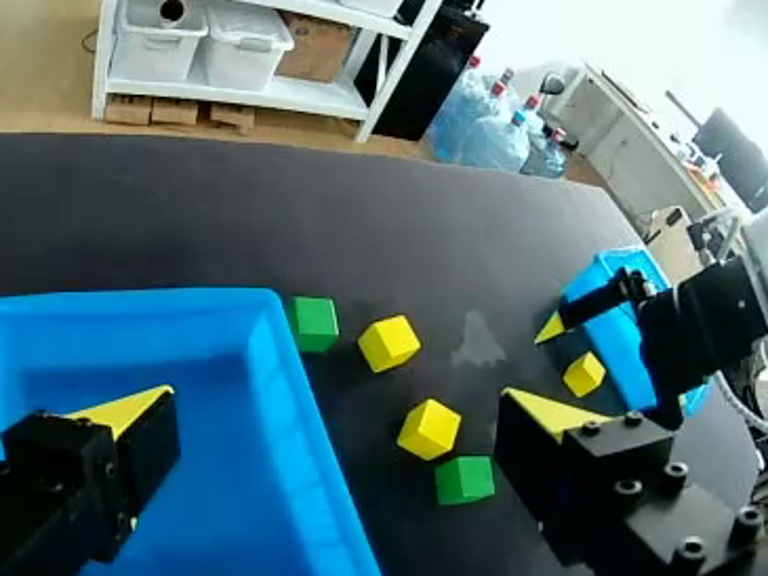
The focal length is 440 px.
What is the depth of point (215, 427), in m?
0.250
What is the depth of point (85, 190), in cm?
32.8
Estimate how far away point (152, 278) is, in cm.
30.5
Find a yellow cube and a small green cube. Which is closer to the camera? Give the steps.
Yellow cube: at (430, 429), depth ~ 27.9 cm
Small green cube: at (312, 318), depth ~ 31.0 cm
Compare the depths: 27.9 < 31.0
Closer: yellow cube
